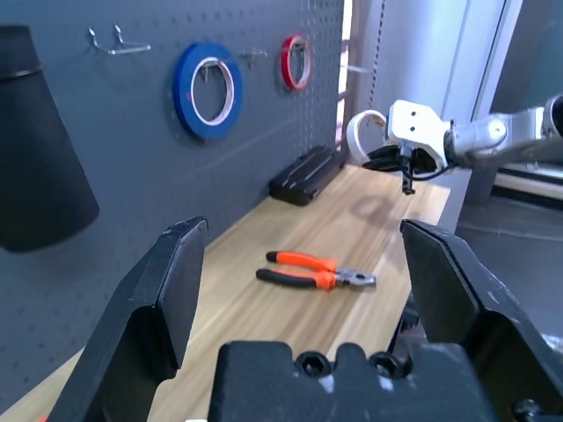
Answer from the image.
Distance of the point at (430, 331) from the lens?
Around 9.9 cm
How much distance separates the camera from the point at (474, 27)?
Around 85.9 cm
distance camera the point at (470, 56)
Around 89.5 cm
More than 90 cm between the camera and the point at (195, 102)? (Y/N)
N
